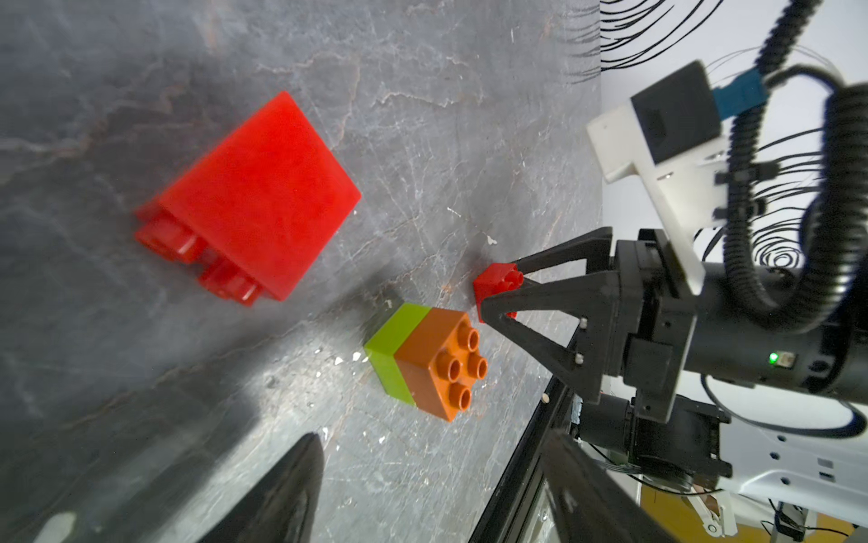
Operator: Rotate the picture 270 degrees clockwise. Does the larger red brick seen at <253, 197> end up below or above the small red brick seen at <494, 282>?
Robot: below
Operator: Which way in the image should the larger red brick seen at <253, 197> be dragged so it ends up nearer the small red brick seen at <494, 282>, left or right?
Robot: right
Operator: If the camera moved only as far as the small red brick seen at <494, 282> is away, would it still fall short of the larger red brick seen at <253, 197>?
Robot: no
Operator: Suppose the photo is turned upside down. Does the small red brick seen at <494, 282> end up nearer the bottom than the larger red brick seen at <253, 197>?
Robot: no
